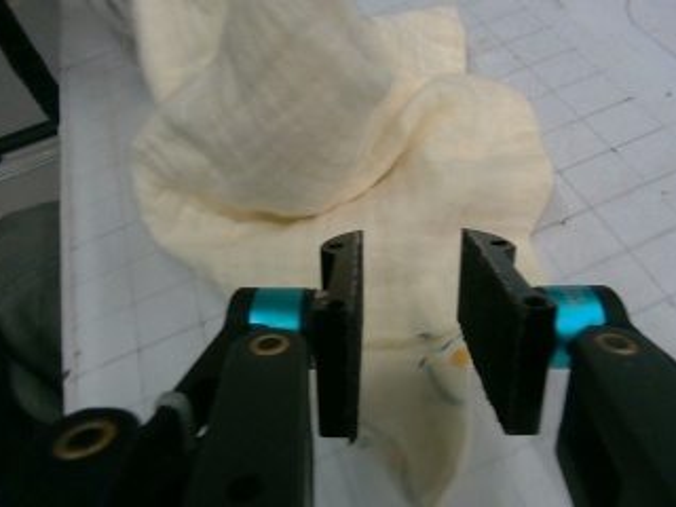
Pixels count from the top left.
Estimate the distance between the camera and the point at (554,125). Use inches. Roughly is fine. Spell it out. Seven inches.
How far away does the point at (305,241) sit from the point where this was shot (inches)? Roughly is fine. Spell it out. Seven inches.
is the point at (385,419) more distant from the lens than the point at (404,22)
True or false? False.
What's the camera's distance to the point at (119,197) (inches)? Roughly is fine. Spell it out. Eight inches.
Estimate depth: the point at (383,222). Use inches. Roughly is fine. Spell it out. Seven inches.
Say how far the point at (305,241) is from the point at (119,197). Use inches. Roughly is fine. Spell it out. Four inches.
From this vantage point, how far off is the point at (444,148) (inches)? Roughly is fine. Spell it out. Seven inches.
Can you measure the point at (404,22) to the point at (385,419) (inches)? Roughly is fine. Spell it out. Seven inches.
